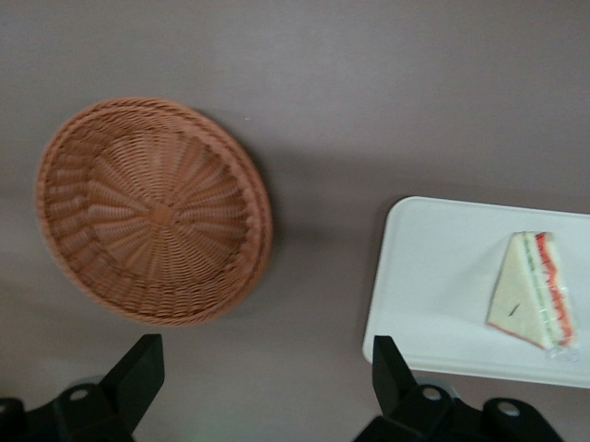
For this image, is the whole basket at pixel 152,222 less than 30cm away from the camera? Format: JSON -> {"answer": false}
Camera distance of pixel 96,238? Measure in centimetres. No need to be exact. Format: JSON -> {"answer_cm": 49}
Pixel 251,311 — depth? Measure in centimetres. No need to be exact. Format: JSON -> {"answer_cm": 53}
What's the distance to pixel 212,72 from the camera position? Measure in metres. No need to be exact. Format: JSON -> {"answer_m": 0.43}
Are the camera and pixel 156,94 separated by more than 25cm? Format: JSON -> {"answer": true}
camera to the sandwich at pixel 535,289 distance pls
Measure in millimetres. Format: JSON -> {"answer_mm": 437}
